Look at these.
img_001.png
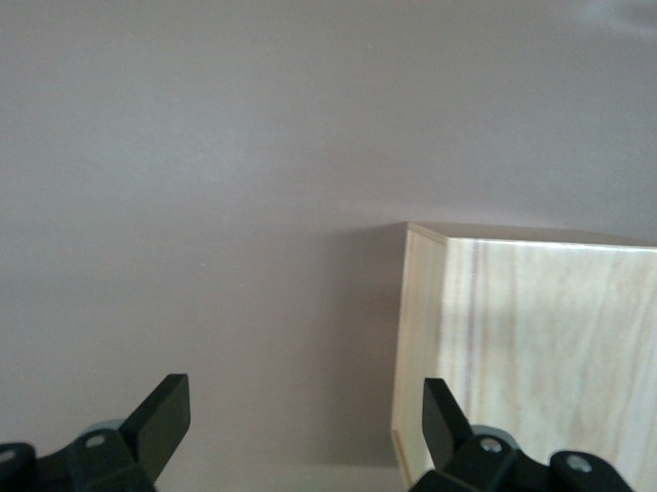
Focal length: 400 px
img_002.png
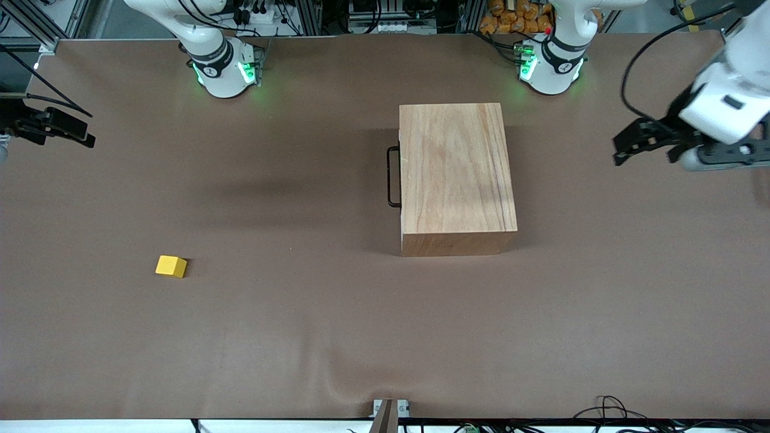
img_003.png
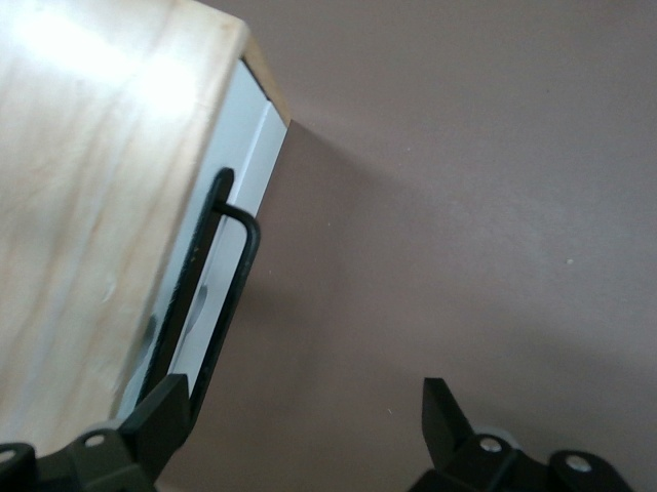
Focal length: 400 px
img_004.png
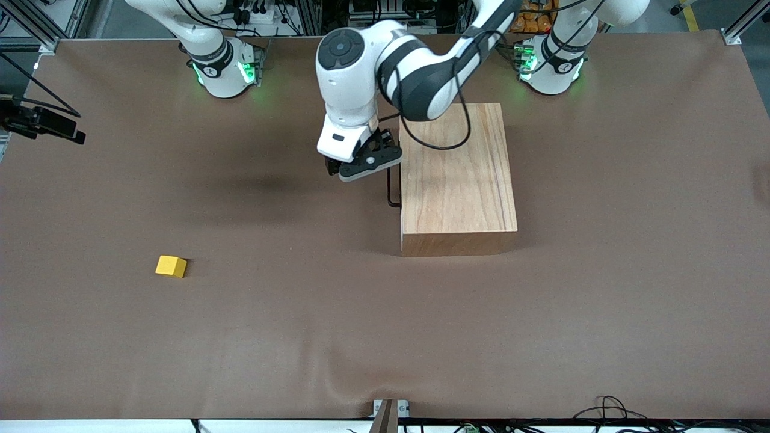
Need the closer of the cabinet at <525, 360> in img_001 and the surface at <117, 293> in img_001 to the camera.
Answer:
cabinet at <525, 360> in img_001
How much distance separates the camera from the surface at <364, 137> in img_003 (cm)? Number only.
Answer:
38.7
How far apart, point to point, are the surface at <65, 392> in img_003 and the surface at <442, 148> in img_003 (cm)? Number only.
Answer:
35.1
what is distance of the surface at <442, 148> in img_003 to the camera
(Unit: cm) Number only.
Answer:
38.6
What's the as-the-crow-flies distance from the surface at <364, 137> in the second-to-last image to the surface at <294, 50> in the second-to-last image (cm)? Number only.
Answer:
10.8
